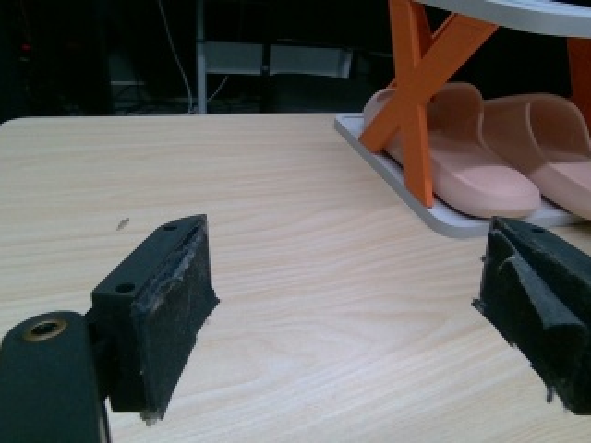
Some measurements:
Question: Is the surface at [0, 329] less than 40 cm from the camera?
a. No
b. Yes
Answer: b

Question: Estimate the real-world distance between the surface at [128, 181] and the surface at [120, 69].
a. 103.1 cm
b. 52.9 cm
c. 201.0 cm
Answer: c

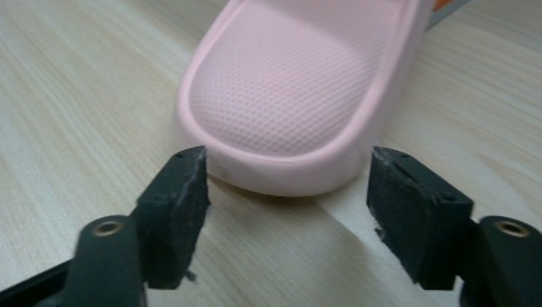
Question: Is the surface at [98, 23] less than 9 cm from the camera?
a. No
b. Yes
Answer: a

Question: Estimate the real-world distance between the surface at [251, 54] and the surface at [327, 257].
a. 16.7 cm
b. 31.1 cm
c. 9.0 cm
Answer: c

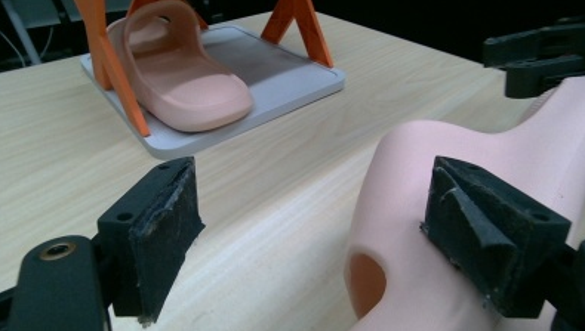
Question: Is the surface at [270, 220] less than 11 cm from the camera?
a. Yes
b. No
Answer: b

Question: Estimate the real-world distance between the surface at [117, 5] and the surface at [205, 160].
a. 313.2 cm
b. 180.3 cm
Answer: b

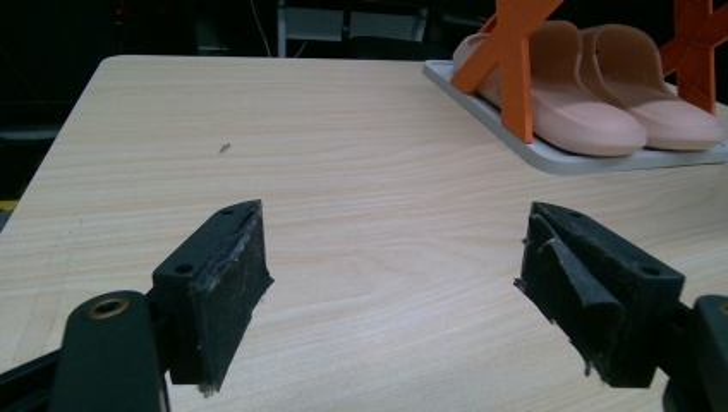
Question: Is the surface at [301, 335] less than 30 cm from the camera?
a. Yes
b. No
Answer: a

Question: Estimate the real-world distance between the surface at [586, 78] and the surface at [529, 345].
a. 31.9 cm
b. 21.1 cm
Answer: a

